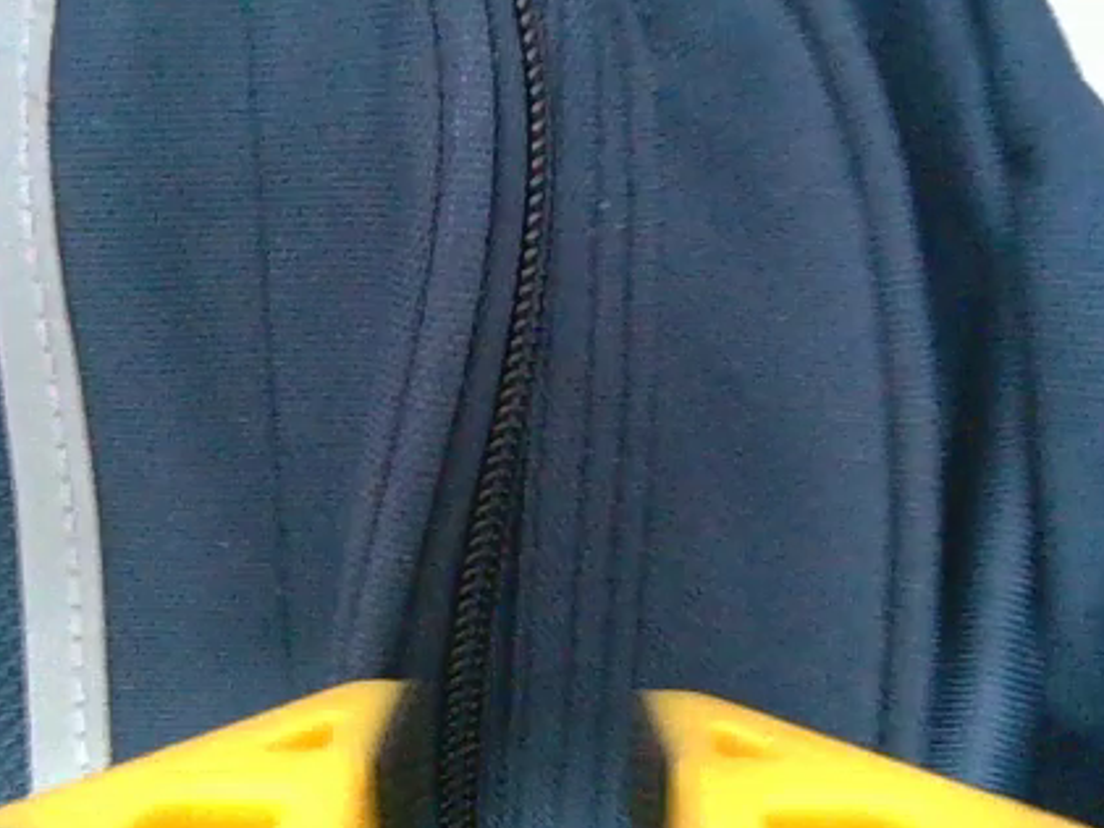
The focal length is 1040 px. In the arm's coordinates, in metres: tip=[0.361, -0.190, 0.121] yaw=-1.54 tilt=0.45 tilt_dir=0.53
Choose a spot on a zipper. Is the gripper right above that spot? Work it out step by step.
Zipper: at (489, 543)
Going straight down, the gripper lands at: (562, 666)
Offset right in the image ≈ -0.008 m
Offset up in the image ≈ 0.013 m
Image right, in the arm's axes = (cos(yaw), sin(yaw)) = (cos(-1.54), sin(-1.54)) = (0.031, -1.000)
Image up, in the arm's axes = (-sin(yaw), cos(yaw)) = (1.000, 0.031)
Move = offset right × image right + offset up × image up = -0.008 × (0.031, -1.000) + 0.013 × (1.000, 0.031) = (0.013, 0.008) m
New position = tip + move = (0.361, -0.190) + (0.013, 0.008) = (0.374, -0.182) m
Length of the move = √(0.013² + 0.008²) = 0.015 m
Lined up (within 0.02 m)? 0.015 < 0.02, so yes
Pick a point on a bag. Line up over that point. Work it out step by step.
Bag: at (507, 216)
Going straight down, the gripper lands at: (562, 666)
Offset right in the image ≈ -0.007 m
Offset up in the image ≈ 0.048 m
Image right, in the arm's axes = (cos(yaw), sin(yaw)) = (cos(-1.54), sin(-1.54)) = (0.031, -1.000)
Image up, in the arm's axes = (-sin(yaw), cos(yaw)) = (1.000, 0.031)
Move = offset right × image right + offset up × image up = -0.007 × (0.031, -1.000) + 0.048 × (1.000, 0.031) = (0.048, 0.008) m
New position = tip + move = (0.361, -0.190) + (0.048, 0.008) = (0.409, -0.182) m
Length of the move = √(0.048² + 0.008²) = 0.049 m
Lined up already (within 0.02 m)? 0.049 ≥ 0.02, so no
